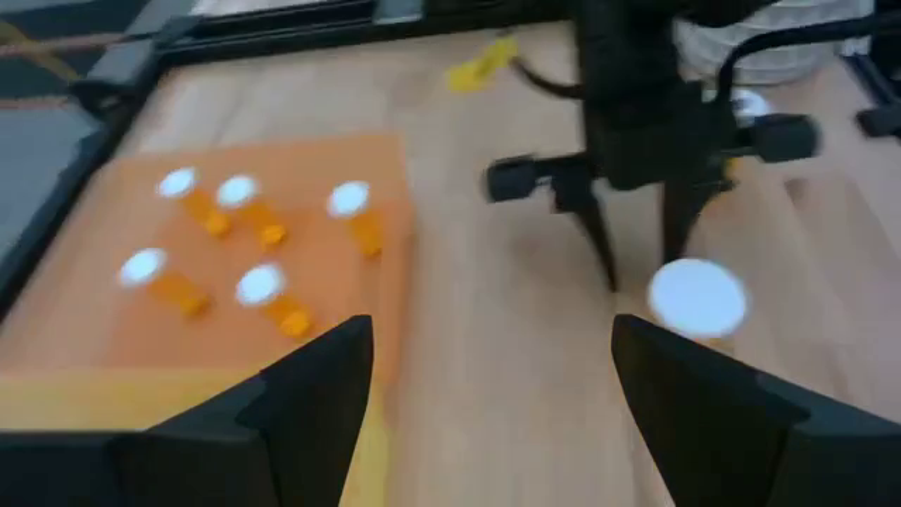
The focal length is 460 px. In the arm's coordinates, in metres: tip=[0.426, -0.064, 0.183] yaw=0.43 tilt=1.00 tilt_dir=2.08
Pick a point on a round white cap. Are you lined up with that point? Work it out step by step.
Round white cap: at (348, 199)
Where the gripper would land if lowered straight down: (516, 485)
Offset right in the picture ≈ -0.097 m
Offset up in the picture ≈ 0.167 m
Picture right, in the arm's axes = (cos(yaw), sin(yaw)) = (cos(0.43), sin(0.43)) = (0.909, 0.417)
Picture up, in the arm's axes = (-sin(yaw), cos(yaw)) = (-0.417, 0.909)
Move = offset right × picture right + offset up × picture up = -0.097 × (0.909, 0.417) + 0.167 × (-0.417, 0.909) = (-0.158, 0.111) m
Target = tip + move = (0.426, -0.064) + (-0.158, 0.111) = (0.268, 0.047) m
Distance to move = √((-0.158)² + 0.111²) = 0.193 m
Lined up (within 0.02 m)? 0.193 ≥ 0.02, so no
